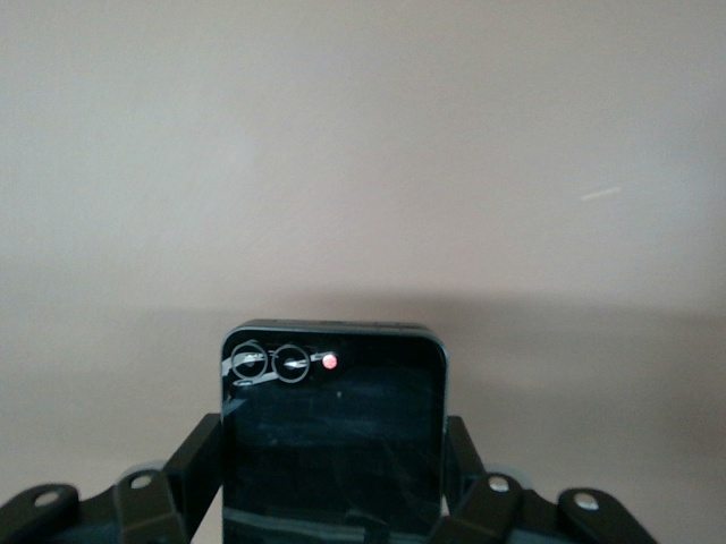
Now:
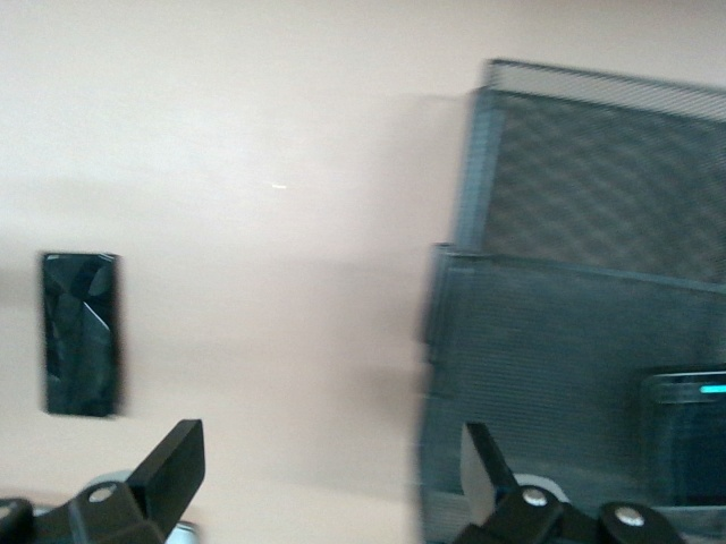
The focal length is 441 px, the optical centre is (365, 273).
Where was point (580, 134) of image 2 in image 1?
out of view
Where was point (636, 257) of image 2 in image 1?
out of view
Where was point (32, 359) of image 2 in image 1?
hidden
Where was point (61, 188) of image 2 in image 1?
[224, 189]
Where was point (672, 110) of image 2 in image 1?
out of view
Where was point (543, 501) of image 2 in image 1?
on the gripper
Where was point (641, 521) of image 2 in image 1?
on the gripper
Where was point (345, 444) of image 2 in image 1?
out of view
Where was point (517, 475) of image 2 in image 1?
on the gripper
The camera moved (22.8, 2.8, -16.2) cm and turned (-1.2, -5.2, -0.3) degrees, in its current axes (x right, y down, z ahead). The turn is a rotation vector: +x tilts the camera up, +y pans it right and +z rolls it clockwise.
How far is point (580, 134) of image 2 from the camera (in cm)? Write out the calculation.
Match in image 1: out of view, so can't triangulate
Estimated depth ≈ 36.7 cm
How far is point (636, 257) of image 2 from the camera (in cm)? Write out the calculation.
Match in image 1: out of view, so can't triangulate
Estimated depth ≈ 37.6 cm
